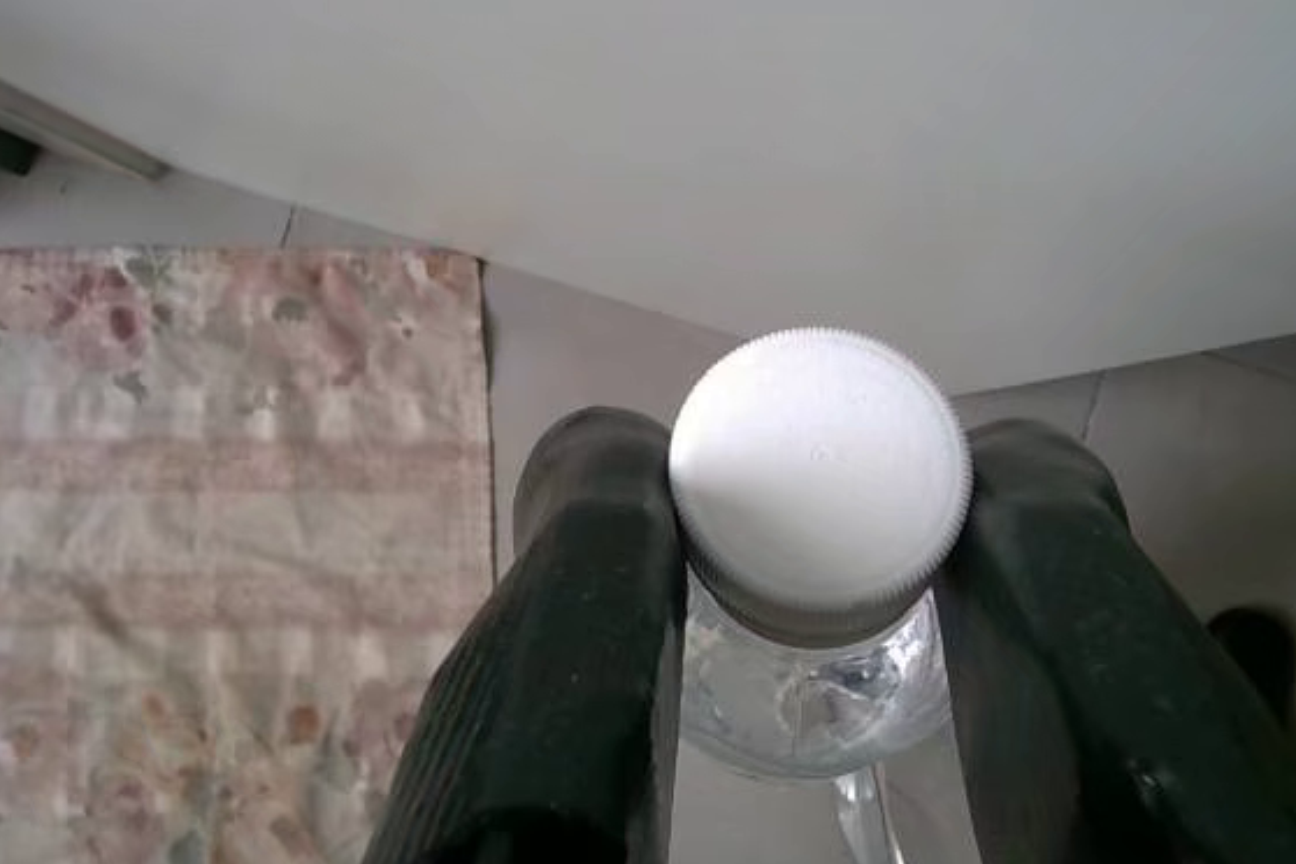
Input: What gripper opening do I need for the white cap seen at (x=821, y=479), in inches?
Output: 1.0
